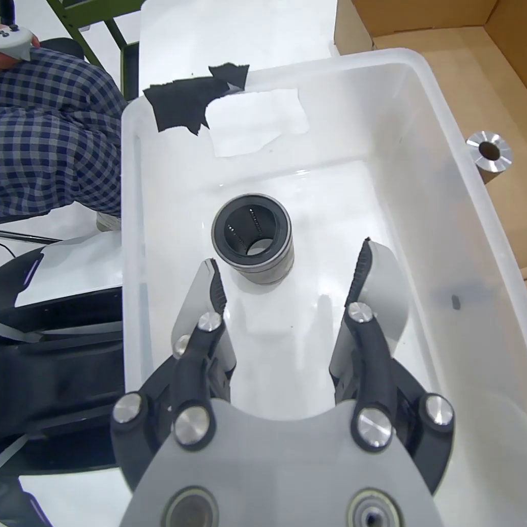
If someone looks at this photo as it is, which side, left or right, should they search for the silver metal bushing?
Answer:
right
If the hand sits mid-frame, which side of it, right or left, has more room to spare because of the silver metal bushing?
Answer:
left
